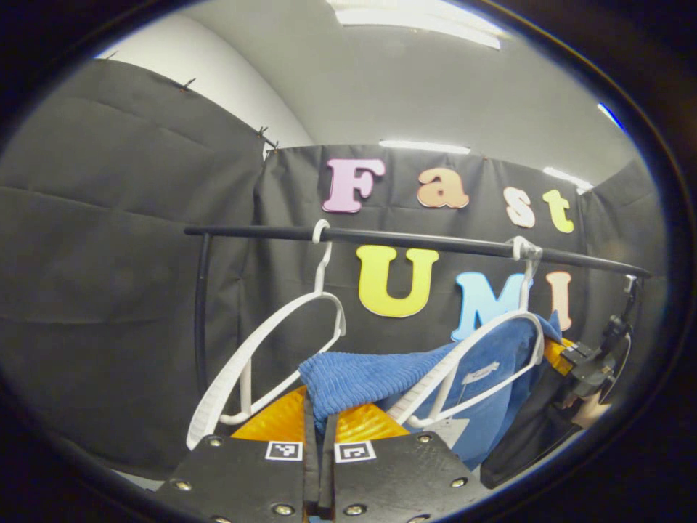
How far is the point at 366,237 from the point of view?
0.901 feet

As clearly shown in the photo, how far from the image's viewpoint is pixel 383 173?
108.5cm

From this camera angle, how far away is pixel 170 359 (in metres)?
0.596

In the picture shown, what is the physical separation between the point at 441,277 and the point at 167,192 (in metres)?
1.188

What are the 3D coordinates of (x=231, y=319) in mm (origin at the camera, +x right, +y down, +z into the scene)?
(-511, 297, 903)

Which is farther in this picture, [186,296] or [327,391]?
[186,296]

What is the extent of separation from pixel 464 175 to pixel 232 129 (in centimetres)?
126.6

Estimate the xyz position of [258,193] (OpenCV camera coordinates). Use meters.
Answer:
(-0.464, -0.408, 1.097)

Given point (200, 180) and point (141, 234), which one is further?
point (200, 180)

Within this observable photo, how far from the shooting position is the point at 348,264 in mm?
1008

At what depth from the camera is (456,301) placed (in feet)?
3.045

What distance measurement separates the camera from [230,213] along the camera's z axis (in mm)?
962

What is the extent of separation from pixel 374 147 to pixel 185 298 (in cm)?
123.2

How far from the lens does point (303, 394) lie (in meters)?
0.109

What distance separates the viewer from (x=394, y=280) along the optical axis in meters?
0.983

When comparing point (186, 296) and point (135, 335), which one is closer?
point (135, 335)

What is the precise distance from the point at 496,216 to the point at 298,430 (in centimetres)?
124.3

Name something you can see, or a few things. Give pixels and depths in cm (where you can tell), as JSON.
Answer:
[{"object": "black rail", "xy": [420, 242], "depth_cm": 26.2}, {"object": "empty white hanger", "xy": [268, 349]}, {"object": "blue corduroy garment", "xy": [362, 377]}]
